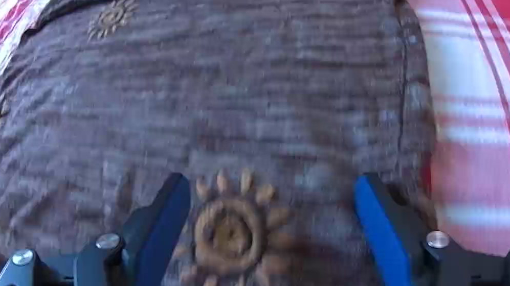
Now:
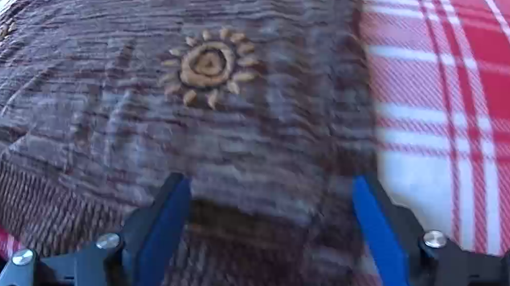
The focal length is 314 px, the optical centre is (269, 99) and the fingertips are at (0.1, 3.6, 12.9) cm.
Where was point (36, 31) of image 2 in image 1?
[27, 124]
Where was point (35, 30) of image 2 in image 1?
[26, 122]
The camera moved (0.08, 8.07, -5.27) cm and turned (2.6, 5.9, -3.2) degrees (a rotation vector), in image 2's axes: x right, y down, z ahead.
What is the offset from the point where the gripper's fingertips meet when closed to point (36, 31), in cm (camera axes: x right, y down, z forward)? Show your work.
Match in image 1: (27, 124)
Lens distortion: too large to triangulate
Depth by eye ≈ 22.9 cm
Right of the camera ≈ -21.8 cm
Down from the camera ≈ -6.4 cm
From the fingertips = (right, down, depth) − fingertips = (-21.8, -6.4, 22.9) − (0.1, 3.6, 12.9) = (-21.9, -10.0, 10.0) cm
Between the fingers? no
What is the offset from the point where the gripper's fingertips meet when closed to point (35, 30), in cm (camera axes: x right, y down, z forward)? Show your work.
Match in image 1: (26, 122)
Lens distortion: too large to triangulate
Depth by eye ≈ 23.1 cm
Right of the camera ≈ -22.1 cm
Down from the camera ≈ -6.5 cm
From the fingertips = (right, down, depth) − fingertips = (-22.1, -6.5, 23.1) − (0.1, 3.6, 12.9) = (-22.2, -10.1, 10.2) cm
Between the fingers? no
